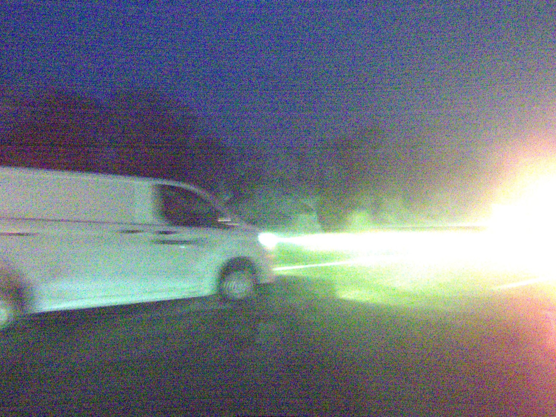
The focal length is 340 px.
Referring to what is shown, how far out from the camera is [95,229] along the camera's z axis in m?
4.41

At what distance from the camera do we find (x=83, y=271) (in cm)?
431

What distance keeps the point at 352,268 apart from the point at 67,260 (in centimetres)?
655

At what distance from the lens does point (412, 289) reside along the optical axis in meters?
6.56

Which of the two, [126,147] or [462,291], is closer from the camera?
[462,291]

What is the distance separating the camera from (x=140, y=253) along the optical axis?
187 inches

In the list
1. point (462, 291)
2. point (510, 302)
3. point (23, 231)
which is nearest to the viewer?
point (23, 231)

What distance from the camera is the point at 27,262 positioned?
12.9ft

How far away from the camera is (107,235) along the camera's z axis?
4.45 m

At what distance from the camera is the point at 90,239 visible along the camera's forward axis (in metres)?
4.33

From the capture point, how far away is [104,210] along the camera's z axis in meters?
4.31

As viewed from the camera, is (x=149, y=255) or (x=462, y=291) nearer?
(x=149, y=255)

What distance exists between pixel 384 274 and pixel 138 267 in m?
5.57

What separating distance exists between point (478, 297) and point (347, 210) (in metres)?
56.6

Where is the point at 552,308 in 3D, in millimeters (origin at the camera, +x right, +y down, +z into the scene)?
(4369, 1532, 5484)

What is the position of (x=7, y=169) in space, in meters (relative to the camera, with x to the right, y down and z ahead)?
(-3.17, -0.44, 3.97)

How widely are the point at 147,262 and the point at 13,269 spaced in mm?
1535

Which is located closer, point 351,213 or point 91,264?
point 91,264

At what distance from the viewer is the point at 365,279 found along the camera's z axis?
7410 millimetres

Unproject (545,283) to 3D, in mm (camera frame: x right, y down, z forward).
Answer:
(5724, 1534, 7379)

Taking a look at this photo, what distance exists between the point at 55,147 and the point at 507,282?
3630 centimetres

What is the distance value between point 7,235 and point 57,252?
535 millimetres

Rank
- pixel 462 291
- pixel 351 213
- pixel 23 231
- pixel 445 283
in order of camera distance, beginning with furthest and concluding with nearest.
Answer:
pixel 351 213 > pixel 445 283 > pixel 462 291 > pixel 23 231
